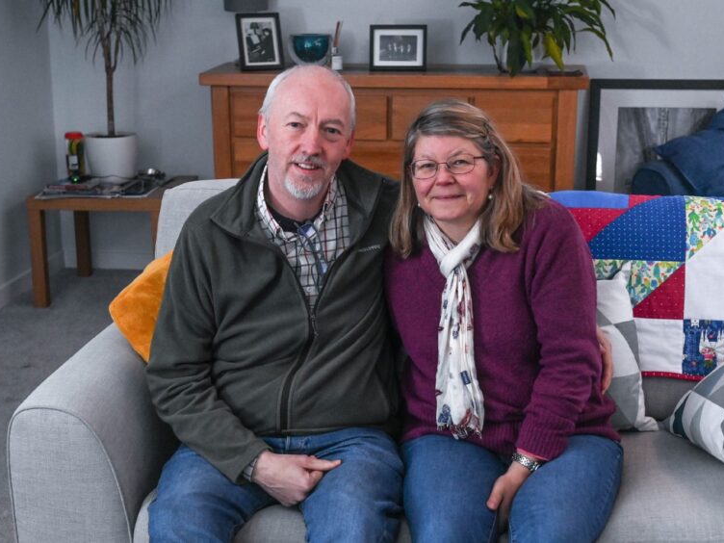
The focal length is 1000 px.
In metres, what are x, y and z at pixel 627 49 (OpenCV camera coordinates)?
(1.13, -0.94, 4.25)

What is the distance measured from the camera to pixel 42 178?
177 inches

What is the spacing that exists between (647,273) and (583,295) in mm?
354

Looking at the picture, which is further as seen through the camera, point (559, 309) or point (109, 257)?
point (109, 257)

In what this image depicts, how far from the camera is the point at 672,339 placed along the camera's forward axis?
6.67 ft

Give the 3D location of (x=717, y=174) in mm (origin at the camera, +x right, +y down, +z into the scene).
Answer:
(1281, -348, 3598)

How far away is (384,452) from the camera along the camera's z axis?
1.77 metres

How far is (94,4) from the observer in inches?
162

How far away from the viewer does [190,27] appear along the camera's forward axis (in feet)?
14.4

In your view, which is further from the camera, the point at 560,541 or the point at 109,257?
the point at 109,257

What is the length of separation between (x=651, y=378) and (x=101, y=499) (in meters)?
1.10

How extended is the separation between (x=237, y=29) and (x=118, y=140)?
2.25 ft

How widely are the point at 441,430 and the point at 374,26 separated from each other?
2.57 metres

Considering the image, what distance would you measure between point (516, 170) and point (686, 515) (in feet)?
2.14

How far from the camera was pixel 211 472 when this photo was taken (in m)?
1.72

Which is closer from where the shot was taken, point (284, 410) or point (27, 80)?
point (284, 410)

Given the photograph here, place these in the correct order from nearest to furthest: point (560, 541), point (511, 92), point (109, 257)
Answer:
point (560, 541) < point (511, 92) < point (109, 257)

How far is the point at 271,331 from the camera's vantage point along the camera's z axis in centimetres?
183

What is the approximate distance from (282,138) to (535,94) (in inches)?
85.4

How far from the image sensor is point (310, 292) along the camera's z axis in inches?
72.5

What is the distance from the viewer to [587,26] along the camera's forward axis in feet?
13.8

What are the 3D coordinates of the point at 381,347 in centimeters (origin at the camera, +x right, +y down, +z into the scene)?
(4, 14, 188)

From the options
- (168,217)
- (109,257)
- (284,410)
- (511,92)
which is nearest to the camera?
(284,410)
